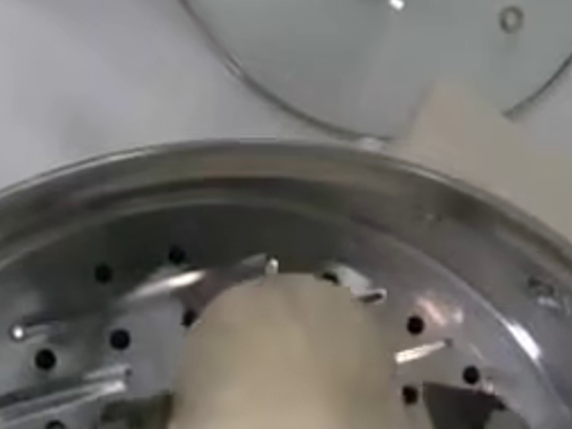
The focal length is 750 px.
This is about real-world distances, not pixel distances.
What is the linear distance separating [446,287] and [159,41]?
226 mm

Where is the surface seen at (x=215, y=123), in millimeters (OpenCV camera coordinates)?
(-38, -49, 409)

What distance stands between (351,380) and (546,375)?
0.079m

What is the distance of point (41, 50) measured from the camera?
39.6cm

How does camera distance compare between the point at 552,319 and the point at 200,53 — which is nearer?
the point at 552,319

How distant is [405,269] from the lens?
0.866 feet

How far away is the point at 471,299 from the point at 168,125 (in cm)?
20.7

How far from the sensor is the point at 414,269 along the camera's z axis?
0.264 metres

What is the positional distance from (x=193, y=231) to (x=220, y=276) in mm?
21

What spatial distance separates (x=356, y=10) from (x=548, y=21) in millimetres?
118

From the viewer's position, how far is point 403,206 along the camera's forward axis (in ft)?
0.792

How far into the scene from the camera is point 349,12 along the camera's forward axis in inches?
16.81

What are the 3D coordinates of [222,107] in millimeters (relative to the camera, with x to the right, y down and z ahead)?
(-35, -58, 410)

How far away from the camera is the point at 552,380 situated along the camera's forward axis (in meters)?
0.260

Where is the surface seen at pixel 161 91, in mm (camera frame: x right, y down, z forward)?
(-67, -66, 405)

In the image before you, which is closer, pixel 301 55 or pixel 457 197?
pixel 457 197

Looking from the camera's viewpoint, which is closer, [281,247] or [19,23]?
[281,247]

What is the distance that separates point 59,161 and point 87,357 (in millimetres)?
176

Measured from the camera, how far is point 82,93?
0.398 meters

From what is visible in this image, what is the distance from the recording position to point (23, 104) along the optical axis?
392 millimetres

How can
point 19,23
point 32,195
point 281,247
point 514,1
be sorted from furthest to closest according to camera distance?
point 514,1, point 19,23, point 281,247, point 32,195

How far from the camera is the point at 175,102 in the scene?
1.332 ft

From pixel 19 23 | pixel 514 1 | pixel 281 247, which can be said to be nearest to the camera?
pixel 281 247
